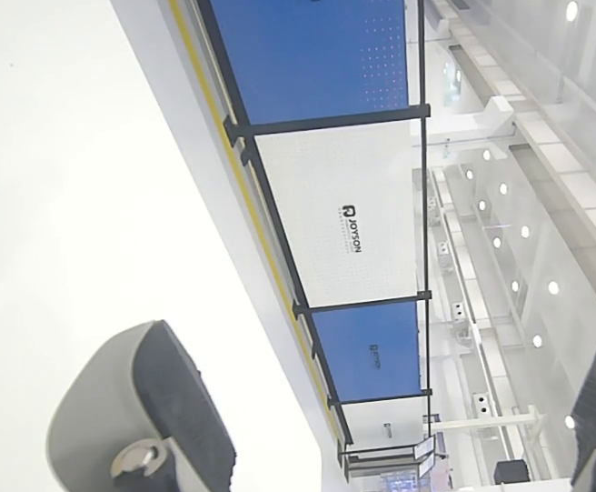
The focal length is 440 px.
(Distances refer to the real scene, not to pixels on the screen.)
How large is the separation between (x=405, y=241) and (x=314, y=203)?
57.8 centimetres

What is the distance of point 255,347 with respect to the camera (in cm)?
62.5

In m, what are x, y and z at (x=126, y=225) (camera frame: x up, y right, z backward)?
(0.012, -0.137, -0.385)

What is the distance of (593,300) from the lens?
3.868m

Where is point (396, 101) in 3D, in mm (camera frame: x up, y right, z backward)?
(745, 527, -2251)

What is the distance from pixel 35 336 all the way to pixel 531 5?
7509 millimetres

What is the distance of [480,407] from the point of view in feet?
16.456

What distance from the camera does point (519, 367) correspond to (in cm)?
530.0

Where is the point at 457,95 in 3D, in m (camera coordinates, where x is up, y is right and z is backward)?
(2.600, 2.792, -7.291)

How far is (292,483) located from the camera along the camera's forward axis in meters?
0.689

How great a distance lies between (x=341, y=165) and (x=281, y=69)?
0.537 m

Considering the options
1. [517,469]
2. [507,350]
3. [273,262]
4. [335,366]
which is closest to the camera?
[273,262]

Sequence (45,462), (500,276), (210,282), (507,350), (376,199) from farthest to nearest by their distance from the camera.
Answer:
1. (500,276)
2. (507,350)
3. (376,199)
4. (210,282)
5. (45,462)

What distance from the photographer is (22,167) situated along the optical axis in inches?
11.74

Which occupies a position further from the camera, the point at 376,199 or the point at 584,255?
the point at 584,255

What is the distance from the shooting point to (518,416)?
441.7cm

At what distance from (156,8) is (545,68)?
212.53 inches

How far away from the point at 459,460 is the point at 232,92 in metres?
4.858

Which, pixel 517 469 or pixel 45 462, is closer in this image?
pixel 45 462

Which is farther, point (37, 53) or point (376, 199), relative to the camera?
point (376, 199)

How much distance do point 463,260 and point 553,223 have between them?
1.912m

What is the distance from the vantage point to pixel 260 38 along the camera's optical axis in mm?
2305

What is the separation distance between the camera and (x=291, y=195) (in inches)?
98.78
